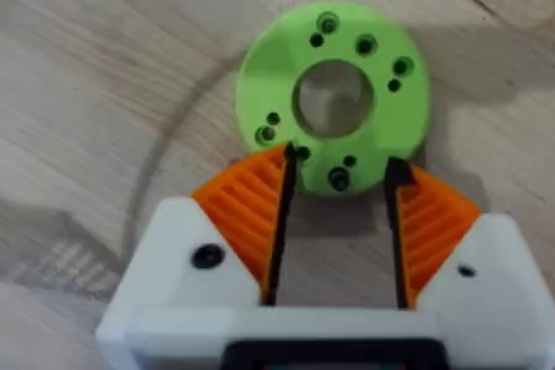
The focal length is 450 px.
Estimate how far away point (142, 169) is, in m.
0.224
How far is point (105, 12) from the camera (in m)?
0.212
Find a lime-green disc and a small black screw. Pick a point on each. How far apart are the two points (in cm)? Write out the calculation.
Lime-green disc: pixel (330, 31), depth ≈ 19.7 cm
Small black screw: pixel (207, 257), depth ≈ 13.4 cm
Difference across the image ≈ 9.1 cm
Depth difference = 19.7 − 13.4 = 6.3 cm
Total distance = √(difference across the image² + depth difference²) = √(9.1² + 6.3²) = 11.1 cm
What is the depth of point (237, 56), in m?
0.215
